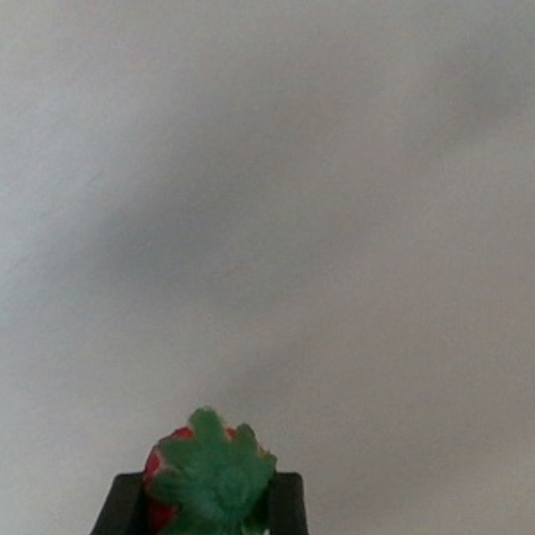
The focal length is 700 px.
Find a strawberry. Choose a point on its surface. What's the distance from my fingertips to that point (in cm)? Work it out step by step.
Where the fingertips would meet: pixel (207, 509), depth: about 16.4 cm
Strawberry: pixel (210, 489), depth: about 14.4 cm
Ahead = object depth - fingertip depth = 14.4 - 16.4 = -2.0 cm
Right of the fingertips: about 0.2 cm
Down from the fingertips: about -1.1 cm
Distance = sqrt(ahead^2 + right^2 + down^2) = sqrt((-2.0)^2 + 0.2^2 + (-1.1)^2) = 2.3 cm
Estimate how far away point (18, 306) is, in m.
0.31
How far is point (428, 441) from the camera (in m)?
0.32
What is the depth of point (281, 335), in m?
0.30
